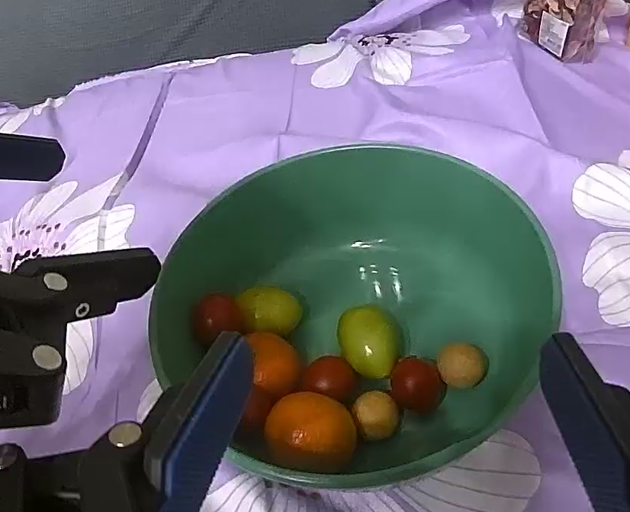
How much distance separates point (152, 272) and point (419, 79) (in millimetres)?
396

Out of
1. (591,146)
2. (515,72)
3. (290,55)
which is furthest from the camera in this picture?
(290,55)

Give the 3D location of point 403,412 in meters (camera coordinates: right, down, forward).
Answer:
(0.045, 0.085, 0.242)

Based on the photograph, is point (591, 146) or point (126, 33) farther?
point (126, 33)

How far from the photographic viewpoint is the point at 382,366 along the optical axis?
9.57 inches

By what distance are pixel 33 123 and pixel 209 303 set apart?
1.699 ft

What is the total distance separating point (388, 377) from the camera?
0.805 feet

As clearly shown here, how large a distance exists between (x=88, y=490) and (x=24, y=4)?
0.85 metres

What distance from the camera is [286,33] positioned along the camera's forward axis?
0.61 meters

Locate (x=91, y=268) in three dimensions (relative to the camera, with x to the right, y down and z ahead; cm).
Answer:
(-6.5, 0.5, 12.4)

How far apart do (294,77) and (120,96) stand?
24.7 cm

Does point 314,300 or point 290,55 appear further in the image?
point 290,55

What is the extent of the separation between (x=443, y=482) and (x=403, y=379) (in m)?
0.06

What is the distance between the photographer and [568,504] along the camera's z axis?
18.9cm

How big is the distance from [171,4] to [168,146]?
0.941 ft

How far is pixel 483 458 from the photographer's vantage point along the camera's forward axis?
215 millimetres

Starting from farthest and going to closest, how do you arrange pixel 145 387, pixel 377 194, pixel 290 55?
pixel 290 55, pixel 377 194, pixel 145 387

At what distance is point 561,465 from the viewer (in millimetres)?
201

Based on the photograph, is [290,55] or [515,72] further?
[290,55]

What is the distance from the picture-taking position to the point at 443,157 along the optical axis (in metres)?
0.26

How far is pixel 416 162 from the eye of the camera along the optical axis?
27.4 centimetres

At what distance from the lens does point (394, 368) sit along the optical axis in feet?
0.79

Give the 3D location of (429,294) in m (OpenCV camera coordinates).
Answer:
(0.070, 0.025, 0.286)
